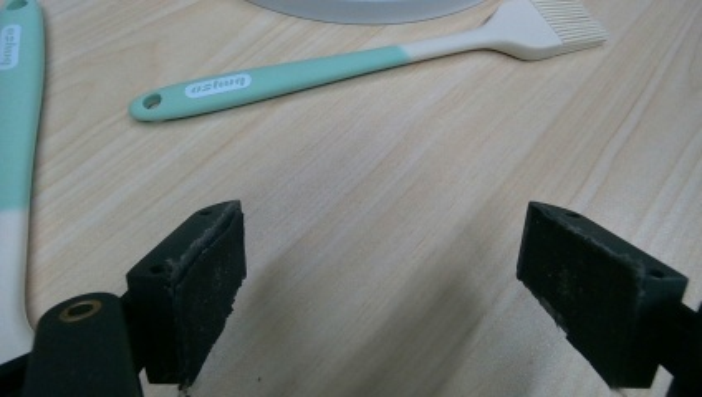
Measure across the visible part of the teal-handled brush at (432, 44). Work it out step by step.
True size ≈ 19.1 cm
Endpoints: (156, 89), (591, 19)
Size in pixels = sqrt((591 - 156)^2 + (89 - 19)^2) = 441 px
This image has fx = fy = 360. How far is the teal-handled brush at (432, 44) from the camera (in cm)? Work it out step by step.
Depth = focal length * true size / size in pixels = 360 * 19.1 / 441 = 15.6 cm
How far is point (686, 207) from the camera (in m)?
0.131
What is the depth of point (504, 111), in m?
0.145
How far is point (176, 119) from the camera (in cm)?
13.6
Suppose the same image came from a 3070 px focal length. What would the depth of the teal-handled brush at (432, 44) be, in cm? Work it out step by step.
Depth = focal length * true size / size in pixels = 3070 * 19.1 / 441 = 133.0 cm
